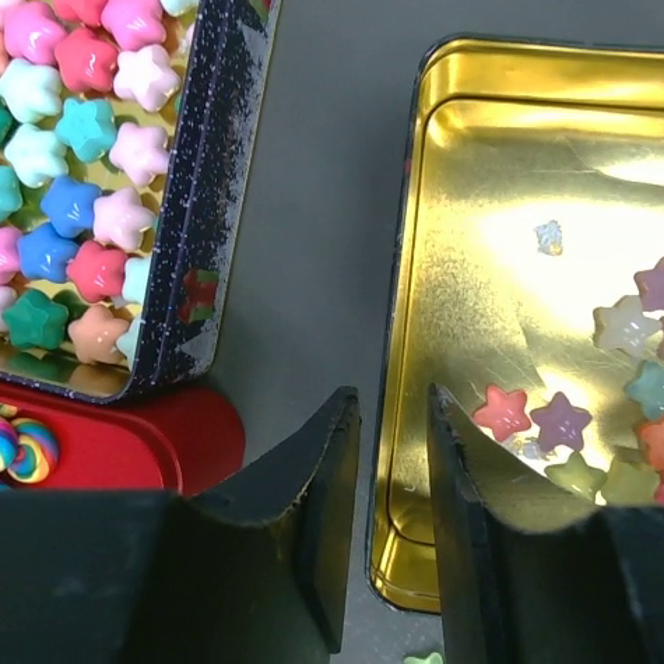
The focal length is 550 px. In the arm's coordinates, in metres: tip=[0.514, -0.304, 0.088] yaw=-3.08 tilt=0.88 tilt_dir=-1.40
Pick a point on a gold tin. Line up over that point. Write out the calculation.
Gold tin: at (614, 146)
Where the gripper would land: (410, 381)
Offset right in the picture ≈ 0.072 m
Offset up in the picture ≈ 0.085 m
Picture right, in the arm's axes = (cos(yaw), sin(yaw)) = (cos(-3.08), sin(-3.08)) = (-0.998, -0.062)
Picture up, in the arm's axes = (-sin(yaw), cos(yaw)) = (0.062, -0.998)
Move = offset right × picture right + offset up × picture up = 0.072 × (-0.998, -0.062) + 0.085 × (0.062, -0.998) = (-0.067, -0.089) m
Target = tip + move = (0.514, -0.304) + (-0.067, -0.089) = (0.447, -0.393) m
Length of the move = √((-0.067)² + (-0.089)²) = 0.111 m
Already lined up (within 0.02 m)? 0.111 ≥ 0.02, so no
